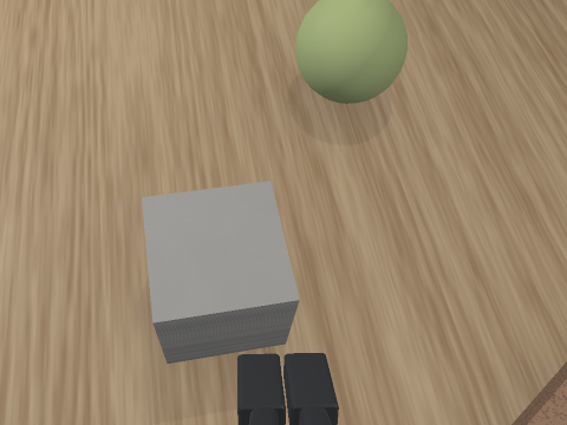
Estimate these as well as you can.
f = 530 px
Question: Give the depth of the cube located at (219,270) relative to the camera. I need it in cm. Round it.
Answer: The camera is 18 cm from the cube located at (219,270).

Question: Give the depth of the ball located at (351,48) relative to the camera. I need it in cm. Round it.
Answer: The camera is 25 cm from the ball located at (351,48).

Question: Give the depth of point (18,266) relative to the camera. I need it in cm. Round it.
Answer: The camera is 23 cm from point (18,266).

